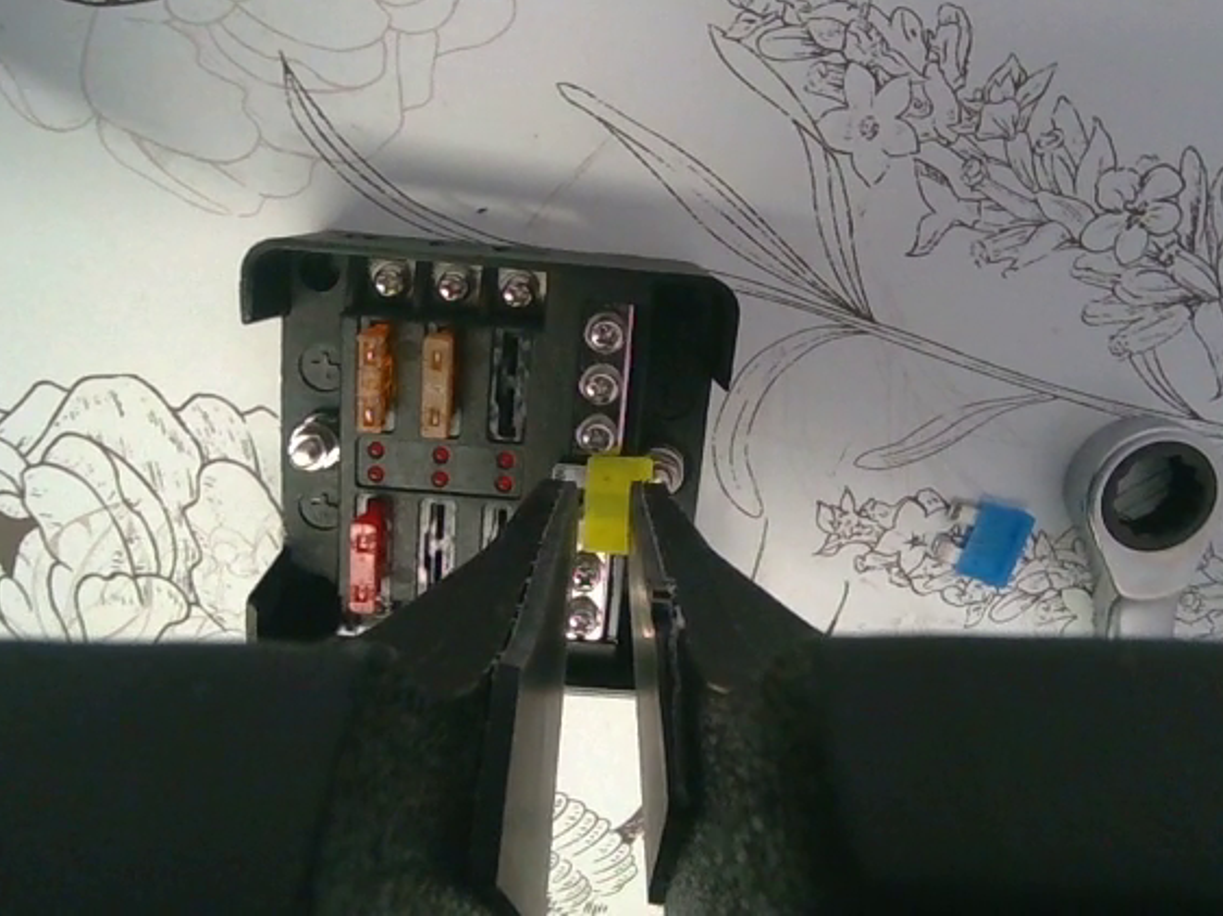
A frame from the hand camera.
I'm wondering whether the small blue plastic fuse at pixel (x=1002, y=529) is less wide than 2.5 cm.
(1) No (2) Yes
Answer: 2
What is the Euclidean distance between the fuse box at pixel (x=460, y=373) and the yellow fuse at pixel (x=610, y=481)?
(1) 1 cm (2) 2 cm (3) 4 cm
Answer: 3
Next: overall length of the small blue plastic fuse at pixel (x=1002, y=529).
(1) 2 cm (2) 3 cm
Answer: 1
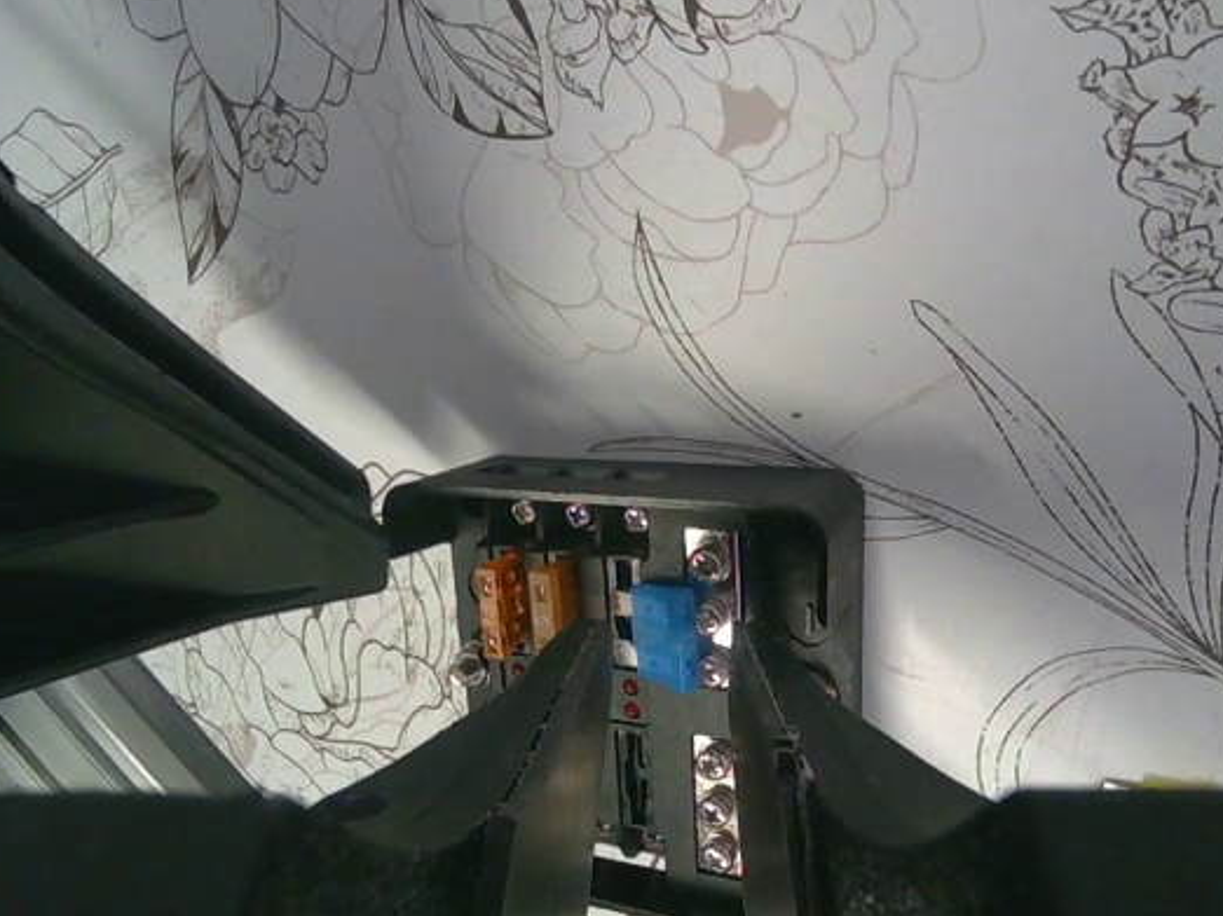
I'm wondering whether the blue fuse is less wide than 2.7 cm.
(1) No (2) Yes
Answer: 2
Next: overall length of the blue fuse.
(1) 4 cm (2) 2 cm (3) 9 cm (4) 20 cm
Answer: 2
